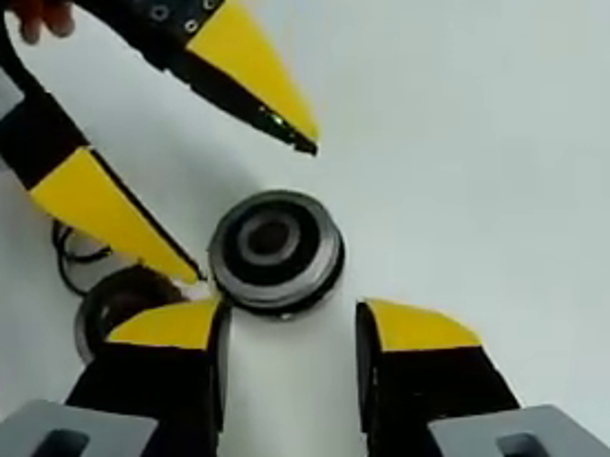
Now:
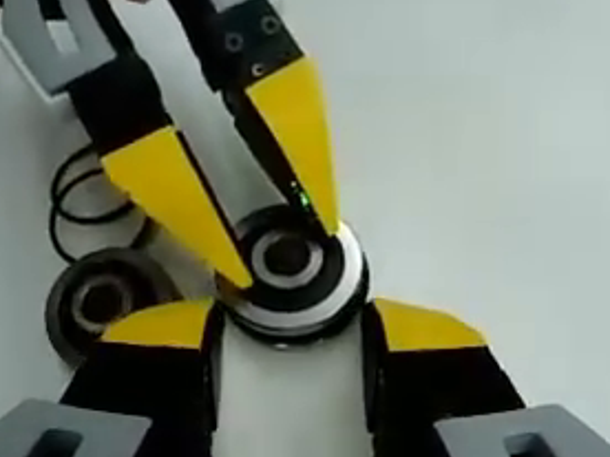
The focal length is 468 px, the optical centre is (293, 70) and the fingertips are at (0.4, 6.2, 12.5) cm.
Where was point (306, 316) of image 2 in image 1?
[296, 283]
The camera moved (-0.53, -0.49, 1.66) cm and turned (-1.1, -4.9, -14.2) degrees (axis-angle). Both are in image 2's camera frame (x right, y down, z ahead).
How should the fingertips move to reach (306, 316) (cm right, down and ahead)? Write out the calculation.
Same point in image 1: (296, 283)
Lens distortion: too large to triangulate
Estimated depth ≈ 11.0 cm
Right of the camera ≈ 0.3 cm
Down from the camera ≈ 6.4 cm
From the fingertips = (right, down, depth) − fingertips = (0.3, 6.4, 11.0) − (0.4, 6.2, 12.5) = (-0.1, 0.2, -1.5) cm
Between the fingers? yes
